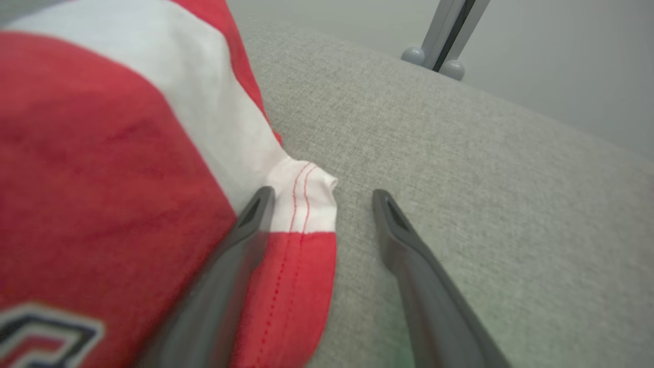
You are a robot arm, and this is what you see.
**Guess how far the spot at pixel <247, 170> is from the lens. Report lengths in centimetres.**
approx. 9.7 centimetres

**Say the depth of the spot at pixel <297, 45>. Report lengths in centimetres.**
approx. 17.1 centimetres

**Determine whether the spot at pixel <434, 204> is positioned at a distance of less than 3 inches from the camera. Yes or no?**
no

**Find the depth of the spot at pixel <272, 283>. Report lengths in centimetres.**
approx. 7.7 centimetres

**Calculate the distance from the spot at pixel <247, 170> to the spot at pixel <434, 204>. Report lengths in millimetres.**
approx. 77 millimetres

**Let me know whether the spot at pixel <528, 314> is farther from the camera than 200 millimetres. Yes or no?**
no

